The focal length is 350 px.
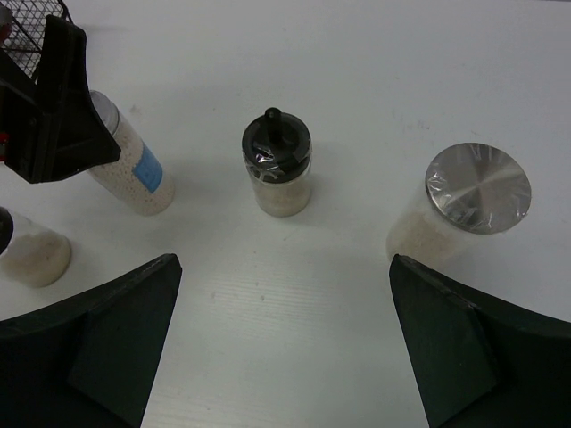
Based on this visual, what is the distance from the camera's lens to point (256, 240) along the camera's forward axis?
0.389m

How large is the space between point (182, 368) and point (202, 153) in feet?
0.801

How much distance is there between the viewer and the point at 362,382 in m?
0.331

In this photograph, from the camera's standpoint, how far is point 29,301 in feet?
1.242

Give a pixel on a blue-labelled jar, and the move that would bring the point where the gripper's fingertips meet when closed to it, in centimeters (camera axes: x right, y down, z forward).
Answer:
(138, 174), offset (-13.9, -5.8, 18.9)

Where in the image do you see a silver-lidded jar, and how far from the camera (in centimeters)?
(471,201), 23.0 centimeters

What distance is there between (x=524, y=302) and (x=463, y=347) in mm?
335

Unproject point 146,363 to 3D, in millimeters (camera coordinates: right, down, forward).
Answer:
(-45, 50, 116)

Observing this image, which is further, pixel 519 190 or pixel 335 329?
pixel 335 329

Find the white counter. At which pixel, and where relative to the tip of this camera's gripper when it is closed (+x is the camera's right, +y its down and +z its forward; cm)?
(357, 71), offset (10.0, -20.9, 31.9)

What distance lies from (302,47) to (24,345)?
502mm

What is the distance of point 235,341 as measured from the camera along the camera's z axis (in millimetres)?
351

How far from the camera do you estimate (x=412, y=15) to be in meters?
0.501

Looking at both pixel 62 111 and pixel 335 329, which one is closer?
pixel 62 111

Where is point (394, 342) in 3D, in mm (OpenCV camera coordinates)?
(110, 127, 342)

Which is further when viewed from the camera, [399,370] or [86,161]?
[399,370]

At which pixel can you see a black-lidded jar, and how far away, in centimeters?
(277,165), 30.0 centimeters

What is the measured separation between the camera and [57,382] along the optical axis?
7.3cm

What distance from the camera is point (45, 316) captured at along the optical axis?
81 mm

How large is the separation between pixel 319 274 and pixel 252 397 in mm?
135

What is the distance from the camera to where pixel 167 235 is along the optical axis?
0.397m
